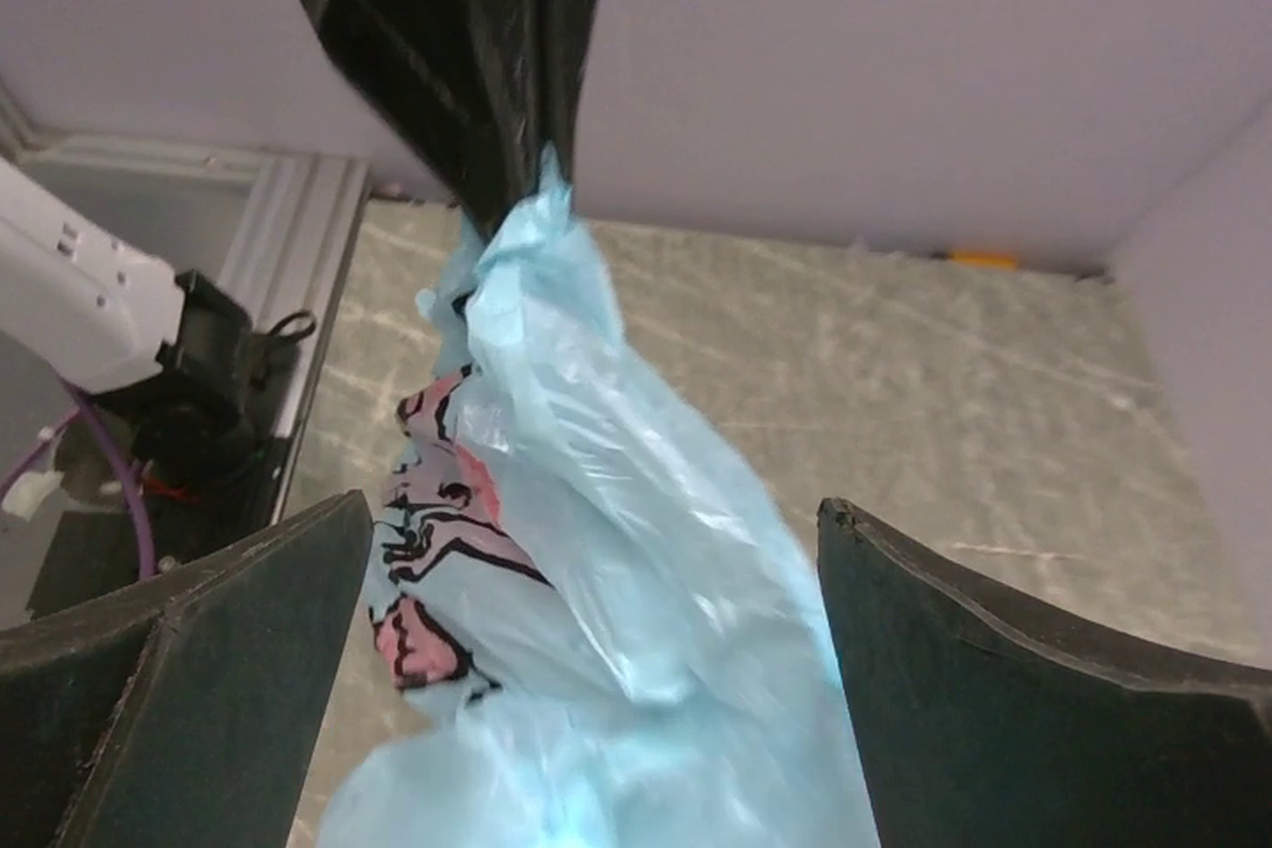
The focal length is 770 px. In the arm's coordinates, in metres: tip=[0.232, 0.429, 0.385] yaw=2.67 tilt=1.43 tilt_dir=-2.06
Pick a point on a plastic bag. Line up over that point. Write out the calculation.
Plastic bag: at (543, 428)
Going straight down, the gripper lands at: (529, 769)
Error right in the image ~ -0.010 m
Error up in the image ~ 0.020 m
Image right, in the arm's axes = (cos(yaw), sin(yaw)) = (cos(2.67), sin(2.67)) = (-0.891, 0.454)
Image up, in the arm's axes = (-sin(yaw), cos(yaw)) = (-0.454, -0.891)
Move = error right * image right + error up * image up = -0.010 * (-0.891, 0.454) + 0.020 * (-0.454, -0.891) = (0.000, -0.022) m
Target = tip + move = (0.232, 0.429) + (0.000, -0.022) = (0.232, 0.407) m
Distance to move = sqrt(0.000**2 + (-0.022)**2) = 0.022 m
Lined up already (within 0.02 m)? 0.022 >= 0.02, so no
